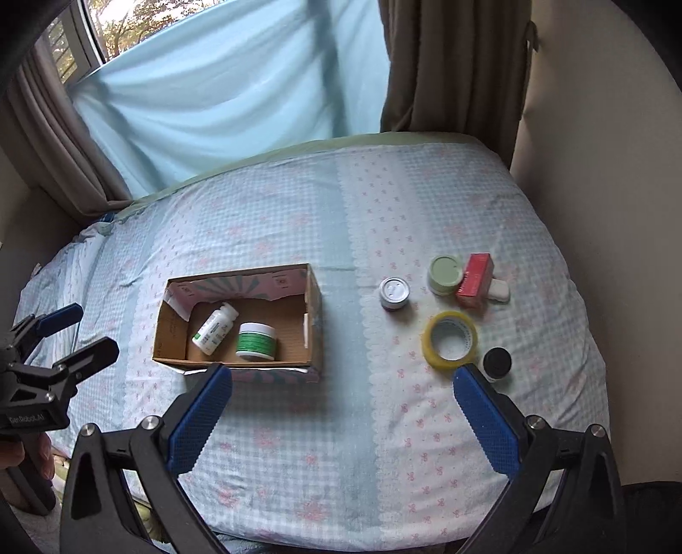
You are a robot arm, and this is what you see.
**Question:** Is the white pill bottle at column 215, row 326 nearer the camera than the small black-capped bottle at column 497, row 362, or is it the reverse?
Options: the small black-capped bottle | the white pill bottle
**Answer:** the small black-capped bottle

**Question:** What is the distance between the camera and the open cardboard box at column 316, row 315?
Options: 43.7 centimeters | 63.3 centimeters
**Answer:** 43.7 centimeters

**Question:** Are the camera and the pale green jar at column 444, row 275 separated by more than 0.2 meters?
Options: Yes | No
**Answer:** Yes

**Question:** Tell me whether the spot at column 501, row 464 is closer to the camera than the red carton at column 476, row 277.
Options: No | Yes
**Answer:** Yes

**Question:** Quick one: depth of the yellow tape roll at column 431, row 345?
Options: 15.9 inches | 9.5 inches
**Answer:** 15.9 inches

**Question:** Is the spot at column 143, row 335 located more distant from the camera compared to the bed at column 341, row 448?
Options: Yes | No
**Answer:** Yes

